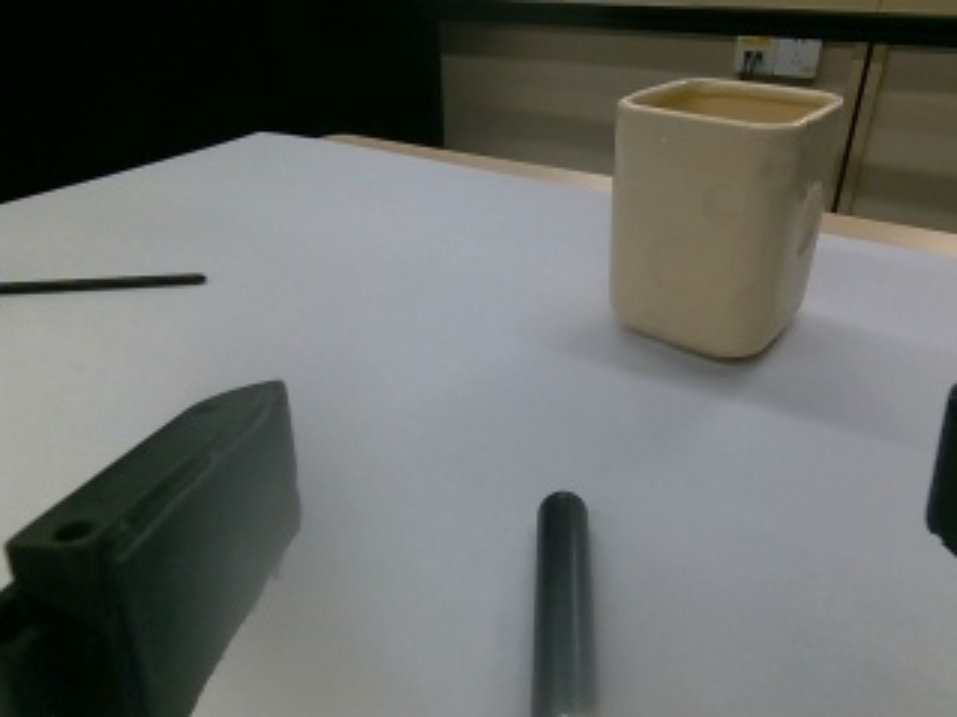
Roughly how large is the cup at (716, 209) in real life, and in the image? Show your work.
Physical size: about 13.4 cm
Edges: (699, 352), (733, 81)
Size in the image = sqrt((733 - 699)^2 + (352 - 81)^2) = 273 px
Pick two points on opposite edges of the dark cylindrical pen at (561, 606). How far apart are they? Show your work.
Physical size: about 1.5 cm
Edges: (535, 606), (589, 606)
Size in the image = 589 - 535 = 54 px
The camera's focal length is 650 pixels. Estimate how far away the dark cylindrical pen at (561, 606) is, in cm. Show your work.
Depth = focal length * physical size / size in the image = 650 * 1.5 / 54 = 18.1 cm
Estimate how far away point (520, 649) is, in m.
0.182
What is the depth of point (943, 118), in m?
1.266
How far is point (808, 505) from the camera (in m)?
0.226
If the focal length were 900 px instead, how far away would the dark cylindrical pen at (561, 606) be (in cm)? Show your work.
Depth = focal length * physical size / size in the image = 900 * 1.5 / 54 = 25.0 cm
